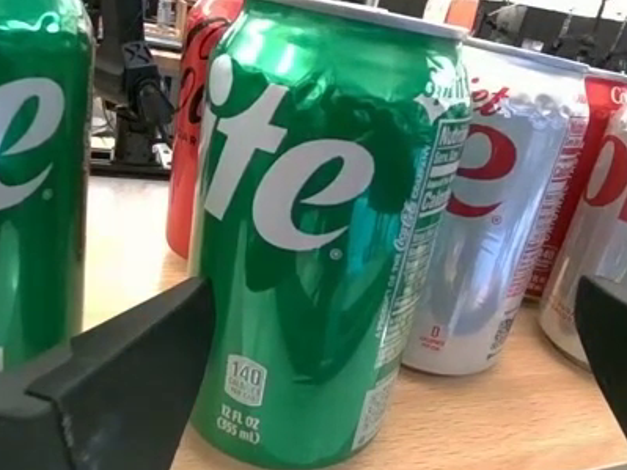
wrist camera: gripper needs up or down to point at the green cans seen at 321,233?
up
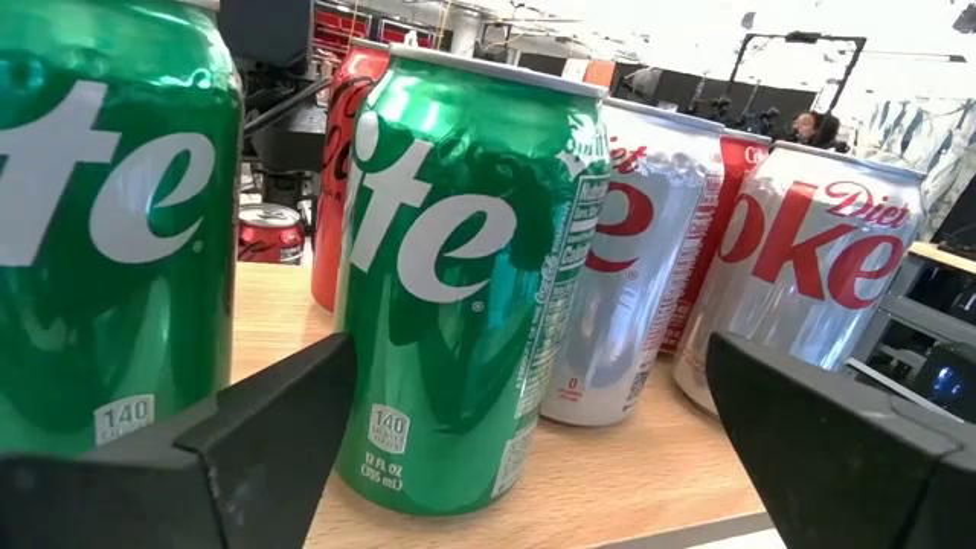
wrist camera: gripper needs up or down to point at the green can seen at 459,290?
up
